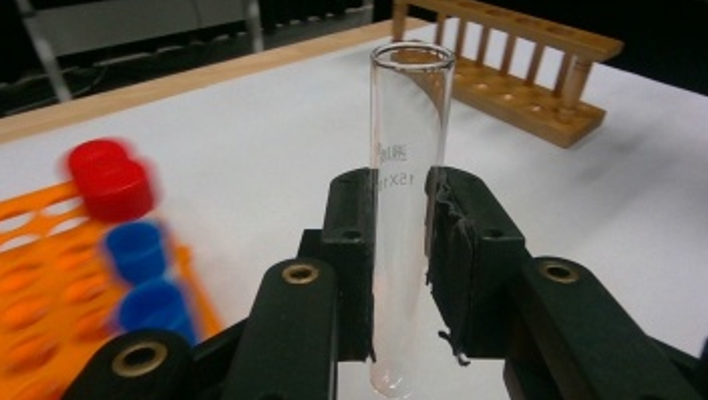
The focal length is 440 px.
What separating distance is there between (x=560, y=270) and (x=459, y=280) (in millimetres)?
18

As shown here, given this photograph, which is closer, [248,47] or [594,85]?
[594,85]

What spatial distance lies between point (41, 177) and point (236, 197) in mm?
150

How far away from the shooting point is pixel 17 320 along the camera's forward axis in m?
0.175

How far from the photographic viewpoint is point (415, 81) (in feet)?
0.242

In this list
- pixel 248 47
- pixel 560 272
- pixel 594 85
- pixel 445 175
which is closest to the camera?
pixel 560 272

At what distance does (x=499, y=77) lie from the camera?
1.464 ft

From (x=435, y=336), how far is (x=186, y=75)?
43.9 cm

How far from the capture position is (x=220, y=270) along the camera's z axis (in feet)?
0.847

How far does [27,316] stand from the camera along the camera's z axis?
17.7 cm

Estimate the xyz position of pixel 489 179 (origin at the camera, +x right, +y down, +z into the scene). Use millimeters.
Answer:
(104, -16, 333)

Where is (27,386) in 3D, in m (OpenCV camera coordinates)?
(-0.113, 0.065, 0.153)

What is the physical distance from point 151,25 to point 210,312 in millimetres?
1734

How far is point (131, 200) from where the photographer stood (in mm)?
117

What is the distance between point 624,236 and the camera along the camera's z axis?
0.941 ft

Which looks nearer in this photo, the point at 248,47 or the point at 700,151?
the point at 700,151

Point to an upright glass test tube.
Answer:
[405, 181]

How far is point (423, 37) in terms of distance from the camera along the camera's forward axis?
1.898ft
